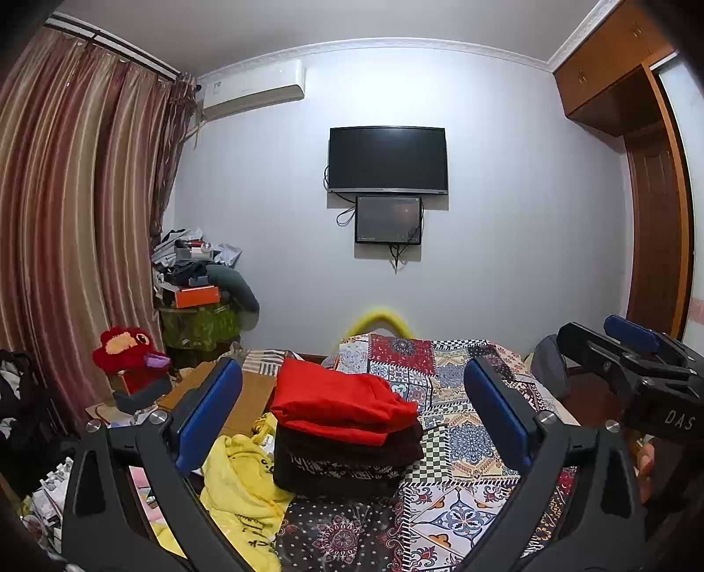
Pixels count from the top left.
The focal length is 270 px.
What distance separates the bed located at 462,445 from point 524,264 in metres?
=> Approximately 1.45 meters
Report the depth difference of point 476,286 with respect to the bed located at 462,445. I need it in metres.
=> Approximately 1.10 meters
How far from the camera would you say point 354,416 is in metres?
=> Approximately 0.37 meters
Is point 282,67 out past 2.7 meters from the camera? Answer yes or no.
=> No
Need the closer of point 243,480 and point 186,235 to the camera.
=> Point 243,480
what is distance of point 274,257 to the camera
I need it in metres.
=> Approximately 1.76 meters
